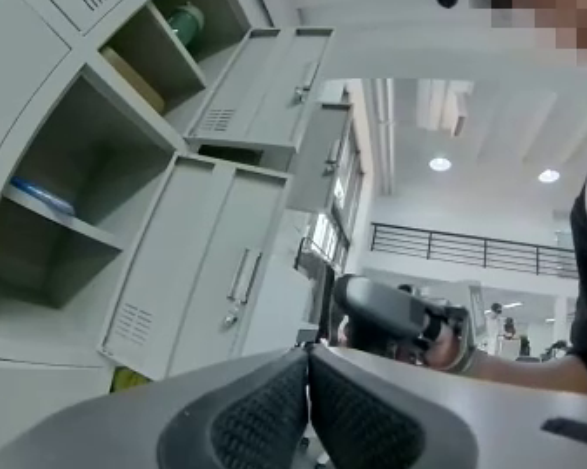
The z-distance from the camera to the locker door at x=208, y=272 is 448 millimeters.
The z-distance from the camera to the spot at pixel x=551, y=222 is 4580 millimeters.
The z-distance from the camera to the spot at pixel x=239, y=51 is 617 millimeters.
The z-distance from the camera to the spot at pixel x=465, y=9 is 1084 millimeters.
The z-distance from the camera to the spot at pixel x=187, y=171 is 514 millimeters.
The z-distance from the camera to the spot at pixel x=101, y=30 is 309 millimeters.
